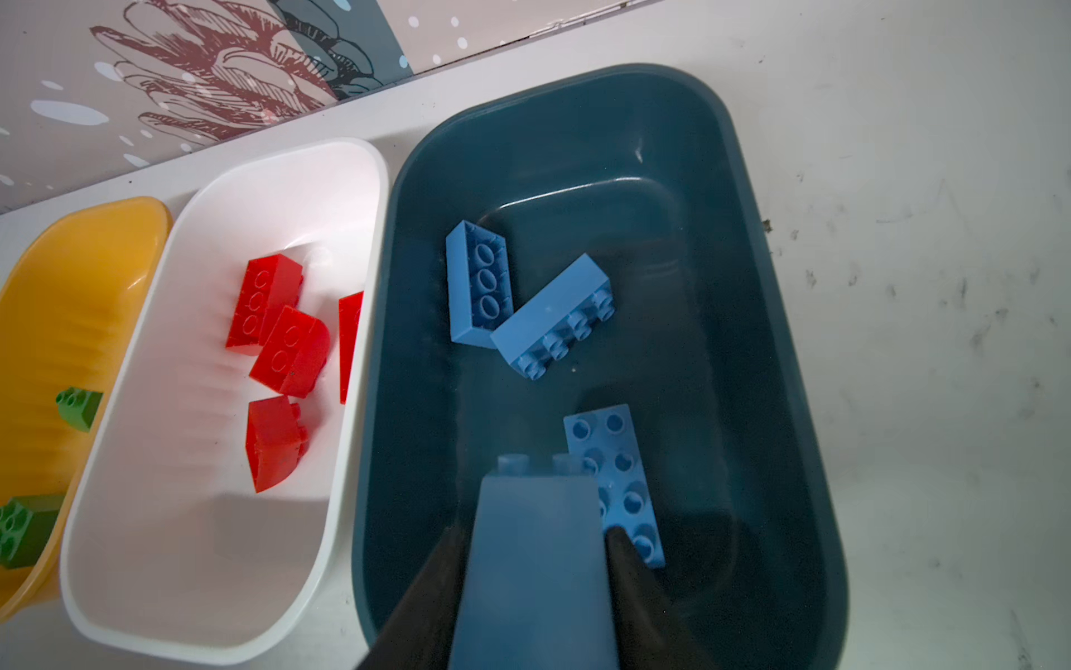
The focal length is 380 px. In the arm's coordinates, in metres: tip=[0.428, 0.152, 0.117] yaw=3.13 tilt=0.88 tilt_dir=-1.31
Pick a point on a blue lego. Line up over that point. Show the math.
Blue lego: pixel (555, 317)
Going straight down, the gripper lands at: (529, 543)
Offset right in the picture ≈ -0.008 m (measured parallel to the ground, though from here the point appears right of the landing spot)
Offset up in the picture ≈ 0.085 m
Picture right, in the arm's axes = (cos(yaw), sin(yaw)) = (cos(3.13), sin(3.13)) = (-1.000, 0.012)
Picture up, in the arm's axes = (-sin(yaw), cos(yaw)) = (-0.012, -1.000)
Move = offset right · picture right + offset up · picture up = -0.008 · (-1.000, 0.012) + 0.085 · (-0.012, -1.000) = (0.007, -0.085) m
Target = tip + move = (0.428, 0.152) + (0.007, -0.085) = (0.435, 0.067) m
Length of the move = √(0.007² + (-0.085)²) = 0.085 m
Lined up to begin with (within 0.02 m)? 0.085 ≥ 0.02, so no
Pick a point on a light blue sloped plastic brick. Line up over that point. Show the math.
Light blue sloped plastic brick: pixel (477, 266)
Going straight down, the gripper lands at: (529, 543)
Offset right in the picture ≈ -0.053 m
Offset up in the picture ≈ 0.122 m
Picture right, in the arm's axes = (cos(yaw), sin(yaw)) = (cos(3.13), sin(3.13)) = (-1.000, 0.012)
Picture up, in the arm's axes = (-sin(yaw), cos(yaw)) = (-0.012, -1.000)
Move = offset right · picture right + offset up · picture up = -0.053 · (-1.000, 0.012) + 0.122 · (-0.012, -1.000) = (0.052, -0.123) m
Target = tip + move = (0.428, 0.152) + (0.052, -0.123) = (0.480, 0.029) m
Length of the move = √(0.052² + (-0.123)²) = 0.134 m
Lined up to begin with (within 0.02 m)? 0.134 ≥ 0.02, so no
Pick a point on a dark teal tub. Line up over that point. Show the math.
Dark teal tub: pixel (600, 163)
Going straight down, the gripper lands at: (529, 543)
Offset right in the picture ≈ 0.019 m
Offset up in the picture ≈ 0.179 m
Picture right, in the arm's axes = (cos(yaw), sin(yaw)) = (cos(3.13), sin(3.13)) = (-1.000, 0.012)
Picture up, in the arm's axes = (-sin(yaw), cos(yaw)) = (-0.012, -1.000)
Move = offset right · picture right + offset up · picture up = 0.019 · (-1.000, 0.012) + 0.179 · (-0.012, -1.000) = (-0.021, -0.179) m
Target = tip + move = (0.428, 0.152) + (-0.021, -0.179) = (0.407, -0.027) m
Length of the move = √((-0.021)² + (-0.179)²) = 0.180 m
Lined up to begin with (within 0.02 m)? 0.180 ≥ 0.02, so no
